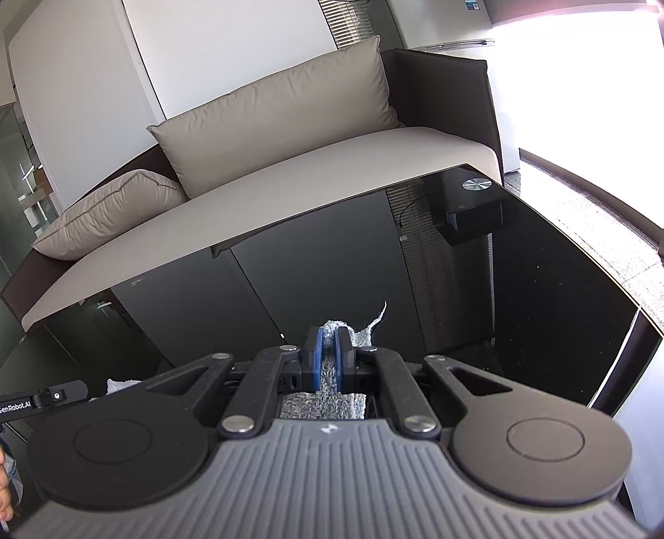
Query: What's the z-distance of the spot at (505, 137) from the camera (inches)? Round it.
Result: Roughly 48 inches.
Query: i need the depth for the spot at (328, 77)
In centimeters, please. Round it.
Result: Approximately 94 centimeters.
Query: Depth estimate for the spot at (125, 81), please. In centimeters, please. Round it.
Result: 112 centimeters from the camera.
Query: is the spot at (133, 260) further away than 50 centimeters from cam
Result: Yes
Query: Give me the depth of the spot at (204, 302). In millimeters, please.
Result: Roughly 329 millimeters from the viewpoint.
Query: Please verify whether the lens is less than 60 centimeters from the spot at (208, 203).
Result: No
